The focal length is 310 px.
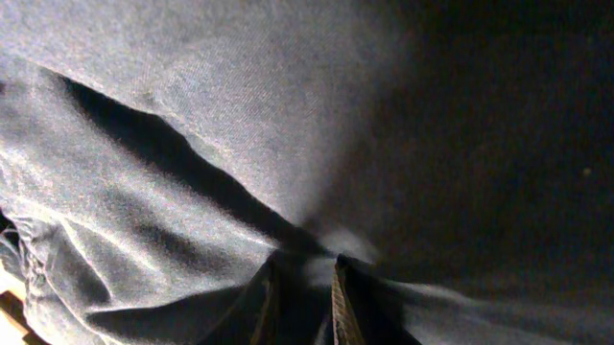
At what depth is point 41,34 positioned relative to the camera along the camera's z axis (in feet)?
0.295

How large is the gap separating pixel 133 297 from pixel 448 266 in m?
0.127

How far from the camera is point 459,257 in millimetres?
74

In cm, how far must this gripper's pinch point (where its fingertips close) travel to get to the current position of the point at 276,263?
1.1

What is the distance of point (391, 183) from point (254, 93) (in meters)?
0.040

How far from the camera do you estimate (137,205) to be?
0.109 meters

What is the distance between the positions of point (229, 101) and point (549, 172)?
7.3 cm

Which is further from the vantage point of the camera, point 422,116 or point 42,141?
point 42,141

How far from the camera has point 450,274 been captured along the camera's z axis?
0.251 ft

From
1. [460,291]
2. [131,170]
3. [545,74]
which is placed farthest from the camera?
[131,170]

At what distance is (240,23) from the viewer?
6.9 cm

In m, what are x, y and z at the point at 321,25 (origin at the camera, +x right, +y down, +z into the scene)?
(0.004, -0.030, 0.063)

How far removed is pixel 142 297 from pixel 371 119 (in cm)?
12.3

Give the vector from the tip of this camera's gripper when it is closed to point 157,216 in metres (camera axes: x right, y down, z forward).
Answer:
(-0.051, -0.019, 0.014)

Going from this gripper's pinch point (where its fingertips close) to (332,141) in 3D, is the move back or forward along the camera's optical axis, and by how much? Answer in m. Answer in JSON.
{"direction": "back", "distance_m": 0.019}

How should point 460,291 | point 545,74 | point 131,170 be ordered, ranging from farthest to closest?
point 131,170, point 460,291, point 545,74

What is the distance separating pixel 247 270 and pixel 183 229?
0.087ft

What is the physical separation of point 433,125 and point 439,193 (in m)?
0.016

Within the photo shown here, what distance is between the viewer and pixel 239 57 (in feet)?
0.241

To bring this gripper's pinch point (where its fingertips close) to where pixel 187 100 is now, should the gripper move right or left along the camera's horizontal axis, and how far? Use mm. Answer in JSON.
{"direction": "left", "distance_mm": 32}

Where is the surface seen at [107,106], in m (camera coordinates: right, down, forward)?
(-0.065, -0.021, 0.102)

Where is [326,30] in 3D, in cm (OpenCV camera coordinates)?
(0.5, -2.9, 6.3)

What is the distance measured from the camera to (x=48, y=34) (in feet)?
0.294

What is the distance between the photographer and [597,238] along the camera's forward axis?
0.061 meters

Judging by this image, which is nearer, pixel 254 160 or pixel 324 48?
pixel 324 48

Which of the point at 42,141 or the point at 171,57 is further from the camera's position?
the point at 42,141

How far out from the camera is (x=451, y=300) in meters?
0.081
